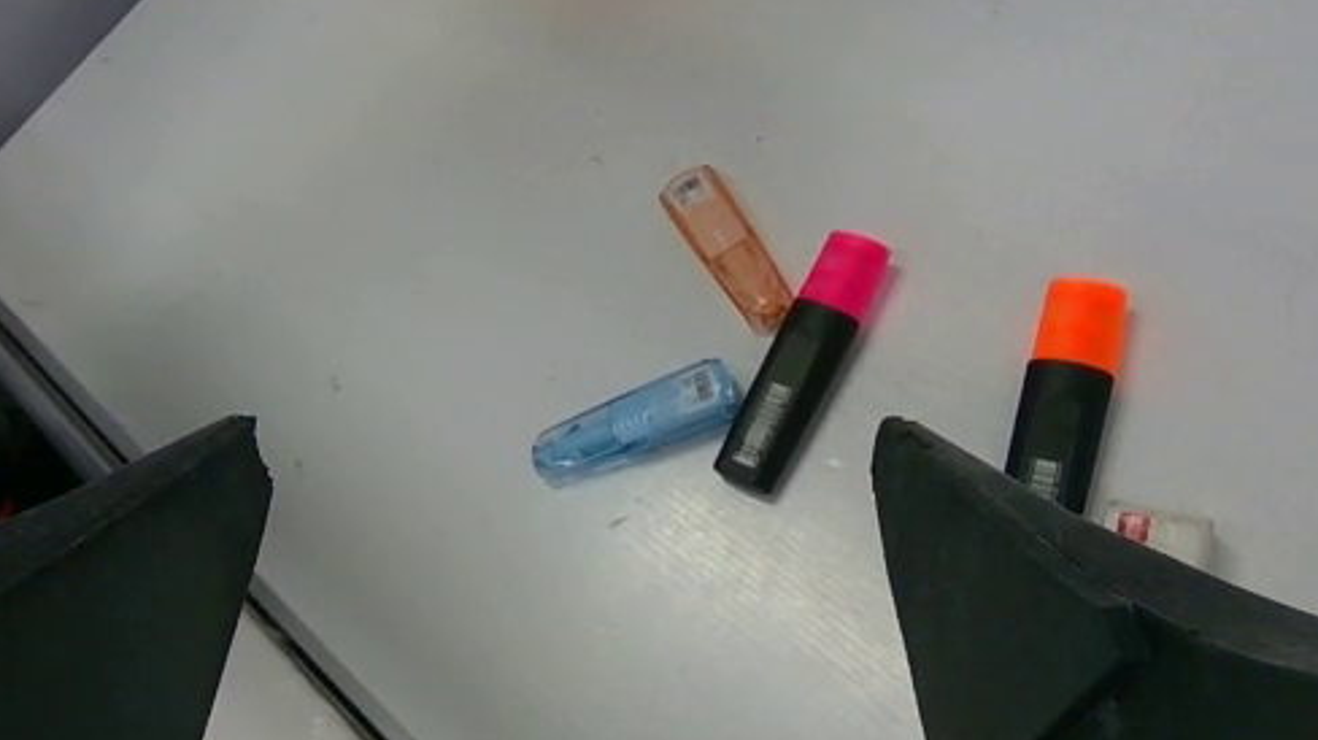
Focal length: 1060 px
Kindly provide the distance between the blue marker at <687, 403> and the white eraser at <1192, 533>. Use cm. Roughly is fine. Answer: 17 cm
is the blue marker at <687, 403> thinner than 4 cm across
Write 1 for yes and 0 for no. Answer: 1
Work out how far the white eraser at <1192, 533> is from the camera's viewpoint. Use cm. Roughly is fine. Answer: The white eraser at <1192, 533> sits about 31 cm away.
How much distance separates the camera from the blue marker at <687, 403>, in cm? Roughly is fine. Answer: Roughly 40 cm.
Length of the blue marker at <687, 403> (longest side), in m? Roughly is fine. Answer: Maybe 0.08 m.
